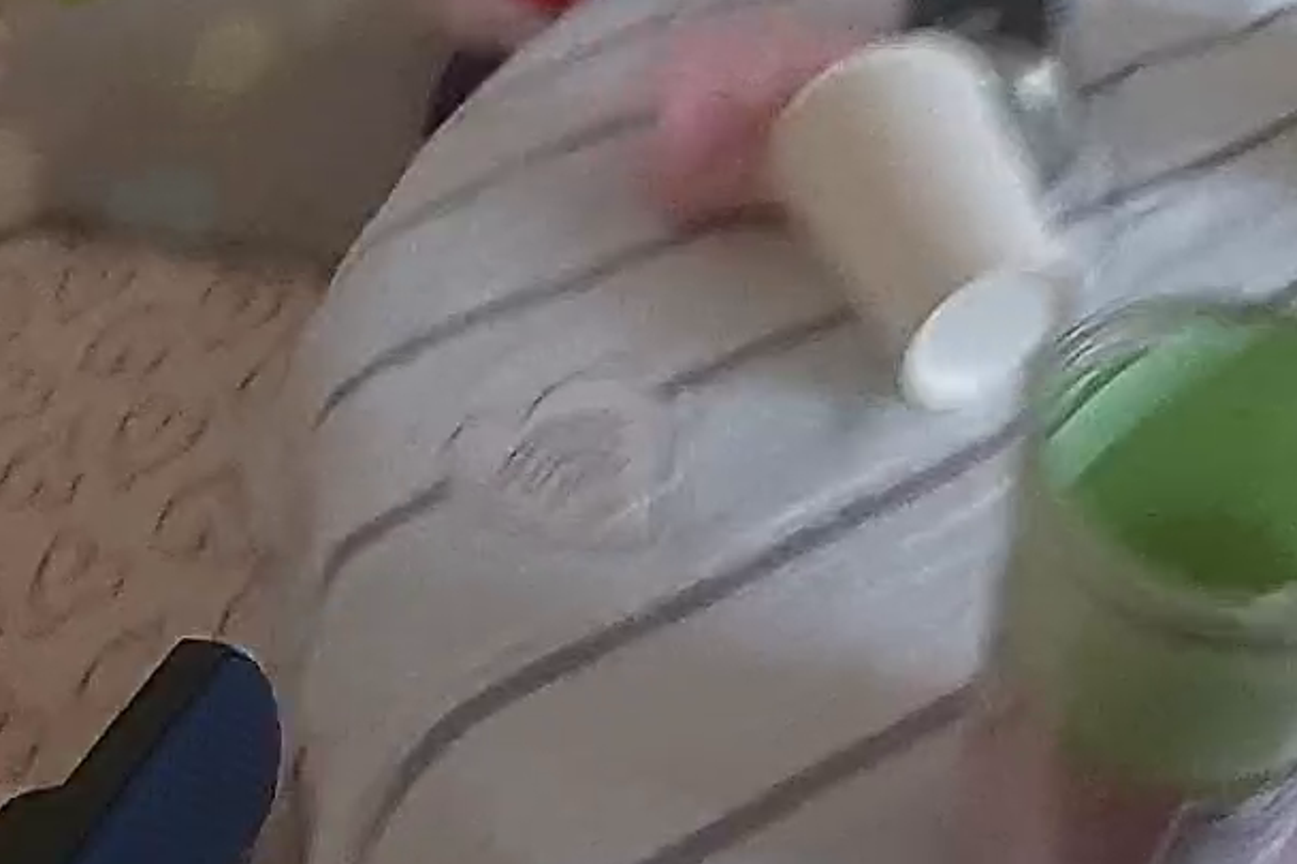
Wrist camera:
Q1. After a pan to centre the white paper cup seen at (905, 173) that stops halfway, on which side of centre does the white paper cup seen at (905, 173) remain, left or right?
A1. Right.

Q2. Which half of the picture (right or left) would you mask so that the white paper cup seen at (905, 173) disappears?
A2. Right.

